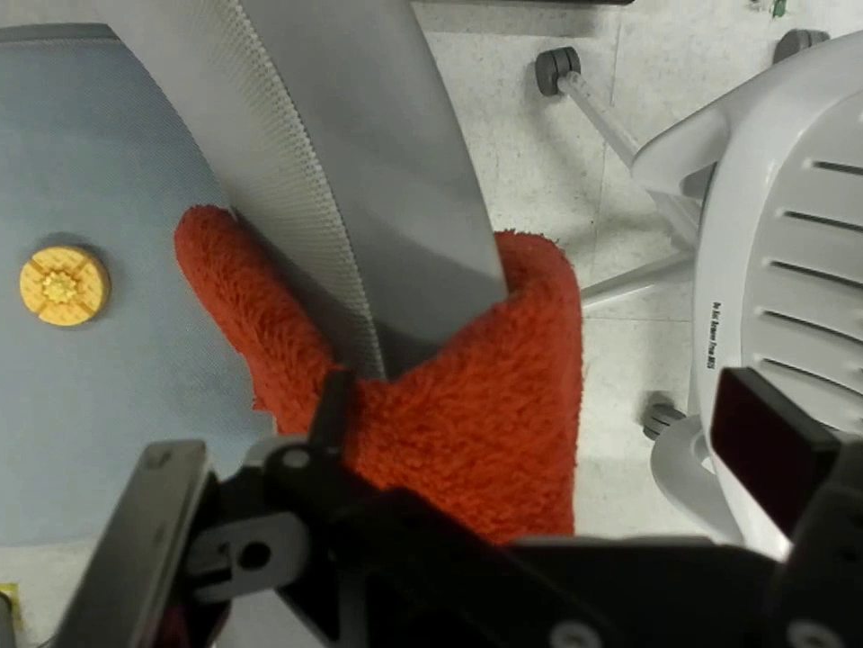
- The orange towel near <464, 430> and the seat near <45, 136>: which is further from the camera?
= seat
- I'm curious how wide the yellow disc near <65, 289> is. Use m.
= 0.074
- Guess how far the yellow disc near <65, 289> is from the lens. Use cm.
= 58.9
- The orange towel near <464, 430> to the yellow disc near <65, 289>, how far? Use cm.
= 52.8
